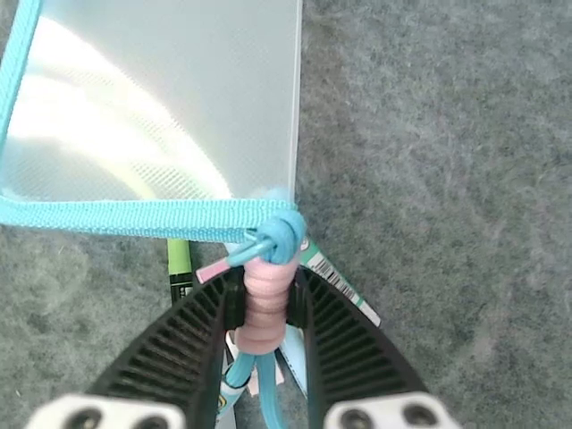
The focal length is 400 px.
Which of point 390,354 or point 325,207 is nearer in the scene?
point 390,354

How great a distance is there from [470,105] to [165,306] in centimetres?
18.4

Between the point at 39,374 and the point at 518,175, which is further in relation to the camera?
the point at 518,175

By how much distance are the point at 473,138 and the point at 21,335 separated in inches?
9.34

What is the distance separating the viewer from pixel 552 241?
203mm

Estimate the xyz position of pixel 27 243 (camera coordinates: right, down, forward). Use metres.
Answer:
(-0.124, 0.013, 0.187)

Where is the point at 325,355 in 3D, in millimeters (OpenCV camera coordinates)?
(7, 33, 94)

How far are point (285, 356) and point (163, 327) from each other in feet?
0.311

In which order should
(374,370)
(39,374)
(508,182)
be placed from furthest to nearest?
(508,182)
(39,374)
(374,370)

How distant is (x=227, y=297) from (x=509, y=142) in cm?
17.2

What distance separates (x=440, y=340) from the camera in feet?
0.632

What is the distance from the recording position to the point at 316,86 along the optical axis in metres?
0.208

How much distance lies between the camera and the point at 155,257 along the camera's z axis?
191 millimetres

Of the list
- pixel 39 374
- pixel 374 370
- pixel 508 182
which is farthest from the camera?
pixel 508 182

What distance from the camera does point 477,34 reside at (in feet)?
0.716

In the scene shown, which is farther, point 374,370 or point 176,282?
point 176,282

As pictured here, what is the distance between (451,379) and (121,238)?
16.9cm

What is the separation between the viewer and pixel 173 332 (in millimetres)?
97

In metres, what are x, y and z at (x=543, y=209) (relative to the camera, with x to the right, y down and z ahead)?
(0.126, -0.003, 0.205)

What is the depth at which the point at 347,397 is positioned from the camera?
0.269 ft

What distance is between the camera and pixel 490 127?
8.31 inches

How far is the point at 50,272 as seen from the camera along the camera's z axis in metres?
0.186

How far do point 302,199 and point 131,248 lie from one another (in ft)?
0.277
